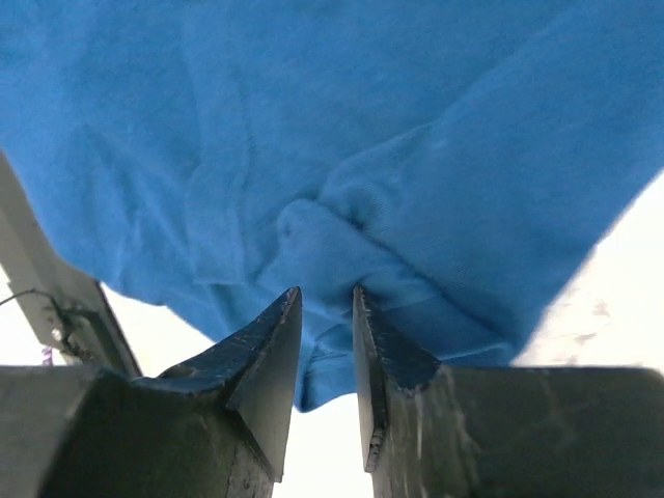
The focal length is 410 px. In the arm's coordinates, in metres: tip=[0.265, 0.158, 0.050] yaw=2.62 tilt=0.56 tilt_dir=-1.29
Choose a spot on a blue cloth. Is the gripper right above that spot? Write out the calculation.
Blue cloth: at (215, 155)
Spot straight below the gripper: (346, 272)
Error right in the image ≈ -0.068 m
Error up in the image ≈ 0.038 m
Image right, in the arm's axes = (cos(yaw), sin(yaw)) = (cos(2.62), sin(2.62)) = (-0.867, 0.498)
Image up, in the arm's axes = (-sin(yaw), cos(yaw)) = (-0.498, -0.867)
Move = error right * image right + error up * image up = -0.068 * (-0.867, 0.498) + 0.038 * (-0.498, -0.867) = (0.040, -0.067) m
Goal = tip + move = (0.265, 0.158) + (0.040, -0.067) = (0.305, 0.091) m
Distance to move = sqrt(0.040^2 + (-0.067)^2) = 0.078 m
Lined up (within 0.02 m)? 0.078 >= 0.02, so no
